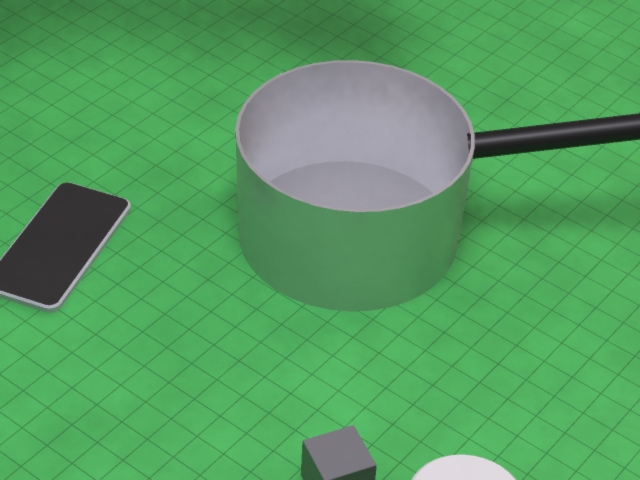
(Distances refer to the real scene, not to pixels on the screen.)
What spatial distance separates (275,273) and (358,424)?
0.163 metres

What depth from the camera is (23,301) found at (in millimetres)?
1329

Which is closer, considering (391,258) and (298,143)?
(391,258)

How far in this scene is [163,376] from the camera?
1283 mm

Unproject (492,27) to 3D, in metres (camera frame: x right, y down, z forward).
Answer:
(0.178, -0.220, 1.655)

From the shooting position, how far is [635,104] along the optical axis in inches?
61.77

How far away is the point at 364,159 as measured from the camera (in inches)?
58.21

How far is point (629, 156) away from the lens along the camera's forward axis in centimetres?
151.0

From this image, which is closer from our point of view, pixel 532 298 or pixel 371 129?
pixel 532 298

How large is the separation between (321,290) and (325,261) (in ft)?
0.114

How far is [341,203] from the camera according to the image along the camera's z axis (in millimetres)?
1438

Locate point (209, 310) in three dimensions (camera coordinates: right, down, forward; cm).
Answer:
(-9.2, 5.9, 133.9)

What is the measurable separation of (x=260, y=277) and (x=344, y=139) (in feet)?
0.568

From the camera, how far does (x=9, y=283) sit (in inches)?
52.79

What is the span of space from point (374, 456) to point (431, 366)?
0.107 m

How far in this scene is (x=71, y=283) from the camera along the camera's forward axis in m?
1.344

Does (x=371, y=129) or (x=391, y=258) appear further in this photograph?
(x=371, y=129)
